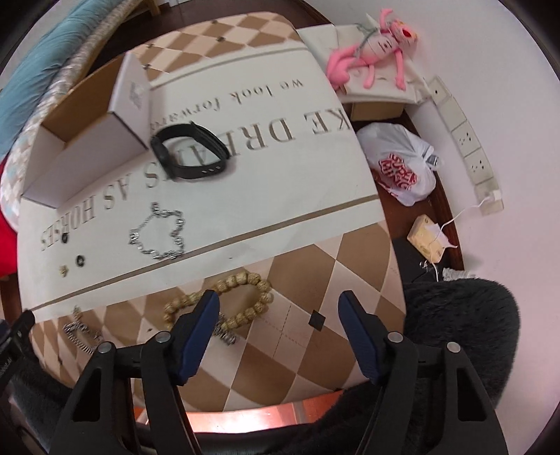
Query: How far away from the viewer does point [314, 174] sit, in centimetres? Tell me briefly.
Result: The camera sees point [314, 174] at a depth of 18.4 centimeters.
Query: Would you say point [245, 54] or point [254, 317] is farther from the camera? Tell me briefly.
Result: For point [245, 54] versus point [254, 317], the deeper object is point [245, 54].
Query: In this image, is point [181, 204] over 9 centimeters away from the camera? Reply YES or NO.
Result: YES
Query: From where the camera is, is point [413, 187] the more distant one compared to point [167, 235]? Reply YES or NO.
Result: YES
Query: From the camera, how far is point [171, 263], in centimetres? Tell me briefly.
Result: From where the picture was taken, point [171, 263] is about 17.1 centimeters away.
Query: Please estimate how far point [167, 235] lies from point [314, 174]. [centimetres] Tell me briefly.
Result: The Euclidean distance from point [167, 235] to point [314, 174] measures 14.2 centimeters.
